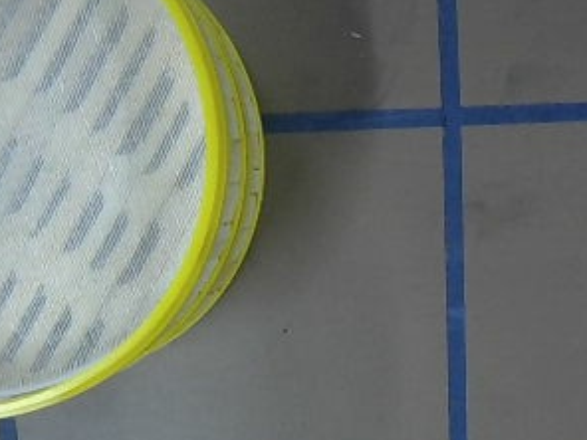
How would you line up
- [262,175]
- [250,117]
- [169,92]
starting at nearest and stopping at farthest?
[169,92] → [250,117] → [262,175]

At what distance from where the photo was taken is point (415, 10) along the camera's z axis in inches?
18.66

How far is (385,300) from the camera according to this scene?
1.590 feet

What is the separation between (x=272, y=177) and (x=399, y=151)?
6.7 centimetres

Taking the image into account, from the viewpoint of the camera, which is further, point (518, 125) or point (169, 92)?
point (518, 125)

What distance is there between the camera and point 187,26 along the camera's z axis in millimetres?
362

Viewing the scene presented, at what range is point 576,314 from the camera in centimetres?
47.5

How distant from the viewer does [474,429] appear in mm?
484

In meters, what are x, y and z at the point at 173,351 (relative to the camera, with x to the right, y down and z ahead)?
(-0.064, 0.071, 0.499)

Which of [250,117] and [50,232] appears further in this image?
[250,117]

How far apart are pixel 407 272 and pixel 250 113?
0.117 metres

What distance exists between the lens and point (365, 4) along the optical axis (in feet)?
1.563

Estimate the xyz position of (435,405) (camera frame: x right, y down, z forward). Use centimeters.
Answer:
(7.6, 10.0, 48.6)

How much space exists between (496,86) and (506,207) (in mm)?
63

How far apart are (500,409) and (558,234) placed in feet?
0.327

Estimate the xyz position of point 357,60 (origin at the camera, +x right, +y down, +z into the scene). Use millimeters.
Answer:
(33, -81, 478)

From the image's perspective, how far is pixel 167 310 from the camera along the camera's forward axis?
0.365 m

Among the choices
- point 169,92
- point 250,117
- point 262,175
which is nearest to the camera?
point 169,92

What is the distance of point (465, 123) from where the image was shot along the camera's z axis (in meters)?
0.475

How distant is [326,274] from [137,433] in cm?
13.4

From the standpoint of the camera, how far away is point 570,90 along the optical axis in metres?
0.468

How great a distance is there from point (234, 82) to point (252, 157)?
4.1cm
